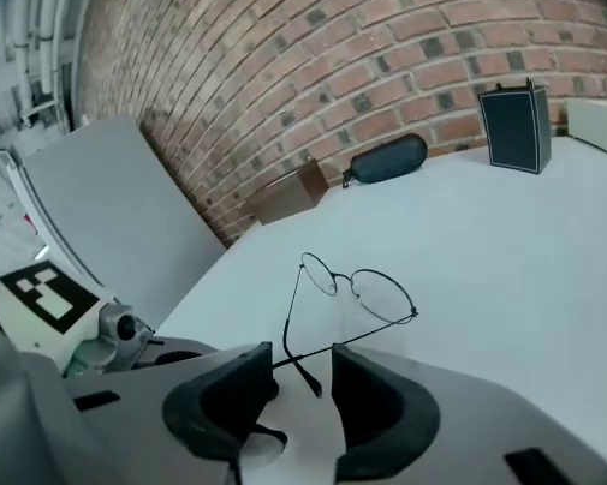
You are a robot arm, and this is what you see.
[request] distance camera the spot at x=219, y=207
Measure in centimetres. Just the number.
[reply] 78.5
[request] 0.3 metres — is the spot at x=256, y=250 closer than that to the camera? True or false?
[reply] false
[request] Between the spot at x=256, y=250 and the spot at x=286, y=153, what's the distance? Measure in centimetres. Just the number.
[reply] 30.5
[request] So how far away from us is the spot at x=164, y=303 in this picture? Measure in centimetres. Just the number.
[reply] 57.7
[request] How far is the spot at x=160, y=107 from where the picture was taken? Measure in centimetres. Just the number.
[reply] 53.5
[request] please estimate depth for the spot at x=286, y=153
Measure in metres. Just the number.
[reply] 0.511
